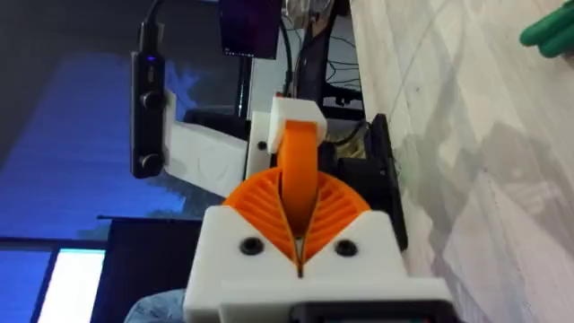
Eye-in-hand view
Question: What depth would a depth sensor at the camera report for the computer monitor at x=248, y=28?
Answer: Around 187.0 centimeters.

